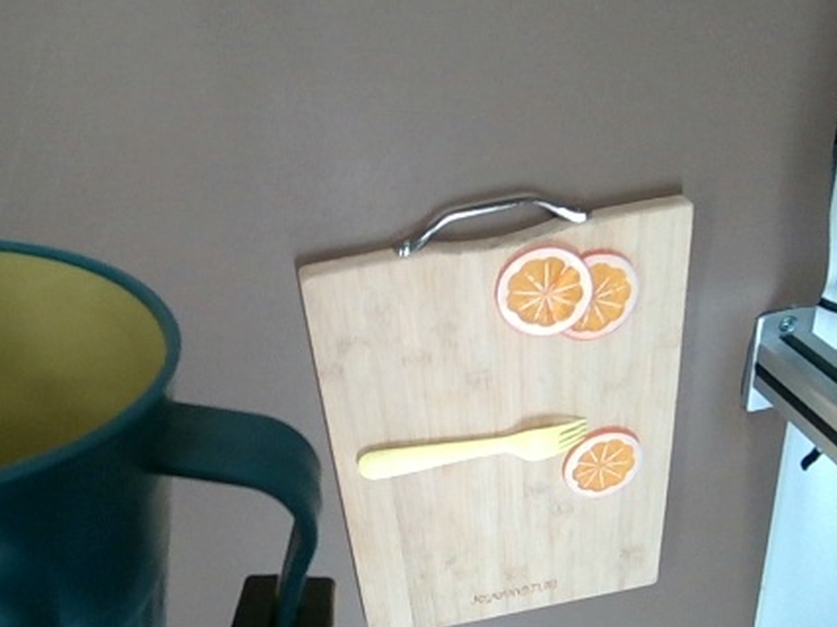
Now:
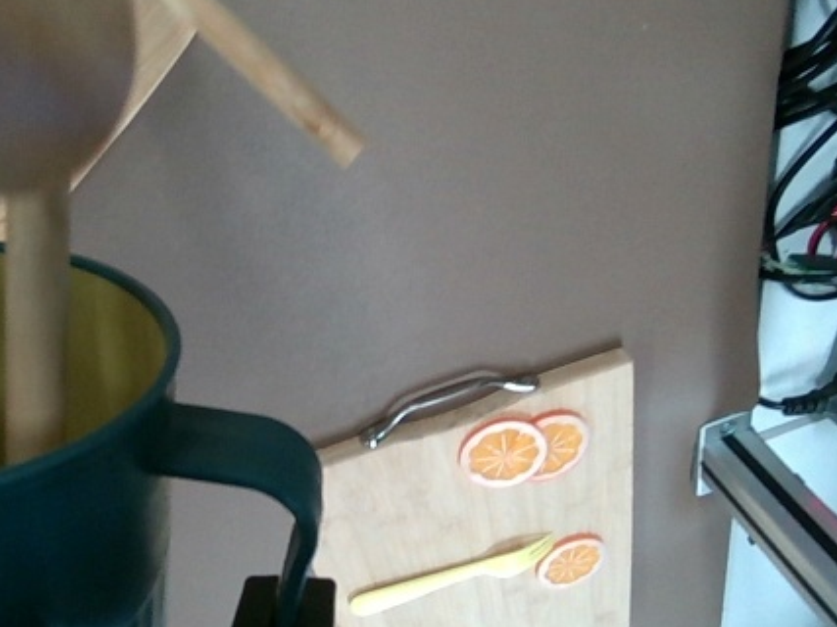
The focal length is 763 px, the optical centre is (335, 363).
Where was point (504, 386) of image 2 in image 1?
[553, 210]
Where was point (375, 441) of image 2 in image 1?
[409, 249]
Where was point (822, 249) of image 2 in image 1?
out of view
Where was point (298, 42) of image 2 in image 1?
out of view
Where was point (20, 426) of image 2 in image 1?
moved
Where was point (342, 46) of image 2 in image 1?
out of view
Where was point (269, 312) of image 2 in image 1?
[319, 68]
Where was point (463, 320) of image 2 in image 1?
[518, 123]
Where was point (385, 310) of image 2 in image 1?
[438, 92]
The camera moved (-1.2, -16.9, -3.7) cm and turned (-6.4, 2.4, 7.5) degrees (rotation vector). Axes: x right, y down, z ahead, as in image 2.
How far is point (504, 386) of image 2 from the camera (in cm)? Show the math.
Match in image 1: (553, 210)
Lens distortion: small
With the camera's turn undone = (553, 210) rotated by (6.4, -2.4, -7.5) degrees = (497, 95)
Shift in y = 95 - 386 = -291 px
Pixels from centre = 95 - 363 = -268 px
Depth = (focal length · move down - pixels from centre · move ahead) / shift = (763 · (-16.9) - (-268) · (-3.7)) / (-291) = (-12894.7 - 991.6) / (-291) = -13886.3 / (-291) = 47.7 cm
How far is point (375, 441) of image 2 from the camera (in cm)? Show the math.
Match in image 1: (409, 249)
Lens distortion: small
With the camera's turn undone = (409, 249) rotated by (6.4, -2.4, -7.5) degrees = (357, 154)
Shift in y = 154 - 441 = -287 px
Pixels from centre = 154 - 363 = -209 px
Depth = (focal length · move down - pixels from centre · move ahead) / shift = (763 · (-16.9) - (-209) · (-3.7)) / (-287) = (-12894.7 - 773.3) / (-287) = -13668 / (-287) = 47.6 cm
